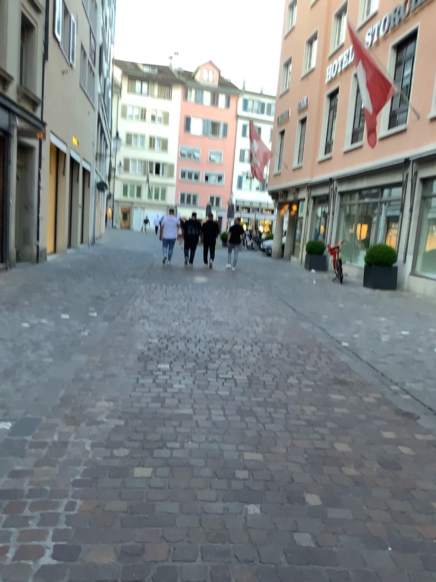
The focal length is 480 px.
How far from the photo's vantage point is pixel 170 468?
245cm

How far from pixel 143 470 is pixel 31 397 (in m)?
1.33

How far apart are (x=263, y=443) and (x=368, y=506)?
2.43 ft

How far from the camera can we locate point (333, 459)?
2.67 meters

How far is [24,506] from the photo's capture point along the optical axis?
6.76ft

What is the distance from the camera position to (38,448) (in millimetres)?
2619

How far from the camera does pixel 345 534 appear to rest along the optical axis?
2.01 m

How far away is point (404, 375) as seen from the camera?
14.8 feet

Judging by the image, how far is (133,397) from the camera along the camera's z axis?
3.45m

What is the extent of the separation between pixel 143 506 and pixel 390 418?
200cm

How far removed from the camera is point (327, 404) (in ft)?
11.7

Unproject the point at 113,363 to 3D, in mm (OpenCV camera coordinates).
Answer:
(-909, 694, 4238)

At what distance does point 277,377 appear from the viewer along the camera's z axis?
4.15m

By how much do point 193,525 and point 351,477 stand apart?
0.92 meters

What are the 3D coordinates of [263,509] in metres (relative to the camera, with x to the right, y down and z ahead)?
(0.21, 0.99, 2.14)

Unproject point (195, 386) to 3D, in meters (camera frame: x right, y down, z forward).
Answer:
(-0.17, 0.79, 3.76)
